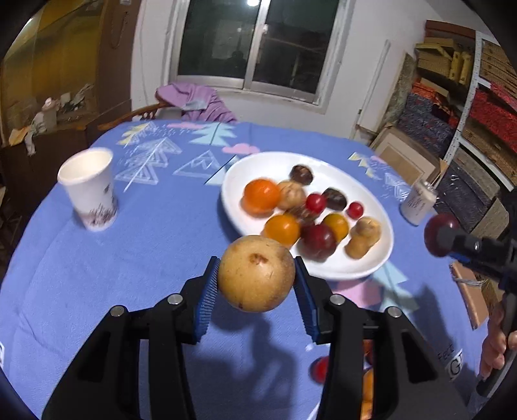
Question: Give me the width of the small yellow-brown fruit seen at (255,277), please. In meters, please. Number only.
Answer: 0.040

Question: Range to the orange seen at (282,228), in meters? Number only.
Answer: 0.203

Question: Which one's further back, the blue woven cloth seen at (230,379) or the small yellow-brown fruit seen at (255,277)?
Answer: blue woven cloth

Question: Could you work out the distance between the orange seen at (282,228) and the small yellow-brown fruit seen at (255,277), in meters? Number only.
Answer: 0.114

